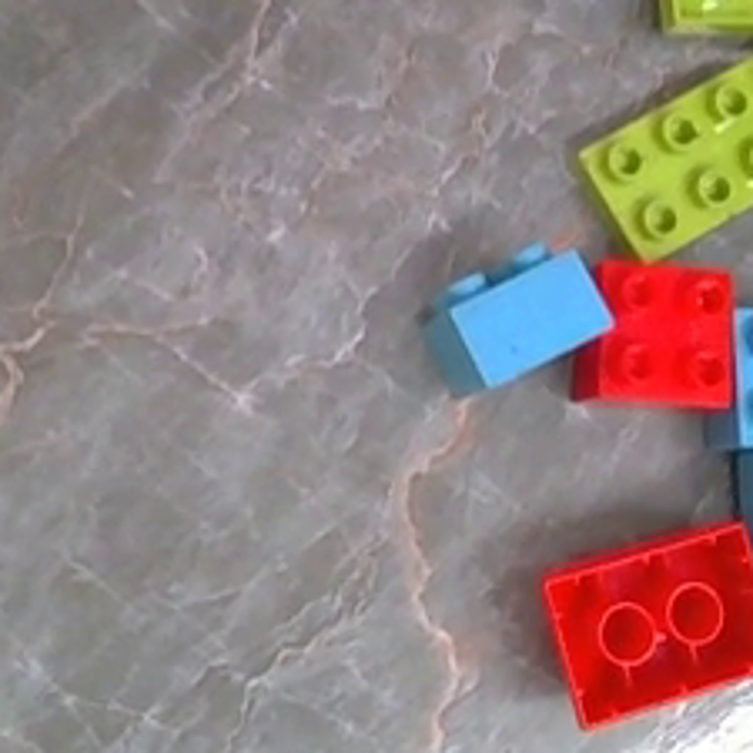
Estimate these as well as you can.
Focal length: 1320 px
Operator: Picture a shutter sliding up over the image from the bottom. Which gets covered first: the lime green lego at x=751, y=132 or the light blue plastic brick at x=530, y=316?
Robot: the light blue plastic brick
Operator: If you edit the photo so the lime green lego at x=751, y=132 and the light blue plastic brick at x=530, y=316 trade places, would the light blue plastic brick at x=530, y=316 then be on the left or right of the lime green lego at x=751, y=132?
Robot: right
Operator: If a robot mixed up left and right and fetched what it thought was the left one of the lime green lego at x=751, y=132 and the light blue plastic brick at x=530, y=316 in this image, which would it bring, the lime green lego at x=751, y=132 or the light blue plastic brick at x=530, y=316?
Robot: the lime green lego
